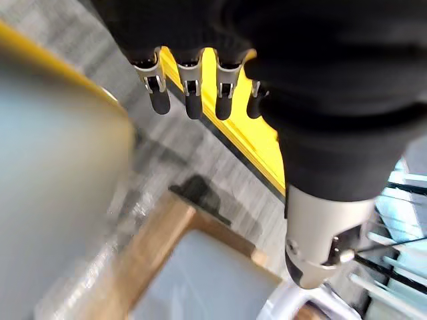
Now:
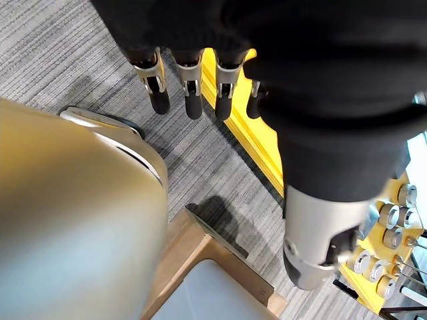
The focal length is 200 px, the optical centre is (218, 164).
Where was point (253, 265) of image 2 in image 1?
[238, 231]
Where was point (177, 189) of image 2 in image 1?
[158, 173]
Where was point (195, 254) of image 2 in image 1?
[183, 227]
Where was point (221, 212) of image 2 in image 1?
[202, 189]
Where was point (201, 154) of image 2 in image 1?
[178, 138]
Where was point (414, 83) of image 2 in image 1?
on the gripper
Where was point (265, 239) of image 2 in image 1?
[245, 207]
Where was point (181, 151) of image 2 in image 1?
[157, 137]
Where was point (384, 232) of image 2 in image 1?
hidden
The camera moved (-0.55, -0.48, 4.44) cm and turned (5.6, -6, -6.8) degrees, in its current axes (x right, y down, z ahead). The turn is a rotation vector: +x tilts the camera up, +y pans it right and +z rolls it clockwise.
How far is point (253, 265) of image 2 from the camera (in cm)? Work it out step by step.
Match in image 1: (238, 231)
Lens distortion: small
With the camera's turn undone = (238, 231) rotated by (-5.6, 6, 6.8) degrees = (251, 258)
Parallax in y = 258 − 265 = -7 px, too small to triangulate
Estimated depth ≈ 81.6 cm
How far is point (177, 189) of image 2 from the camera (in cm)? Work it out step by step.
Match in image 1: (158, 173)
Lens distortion: small
With the camera's turn undone = (158, 173) rotated by (-5.6, 6, 6.8) degrees = (178, 186)
Parallax in y = 186 − 189 = -3 px, too small to triangulate
Estimated depth ≈ 65.9 cm
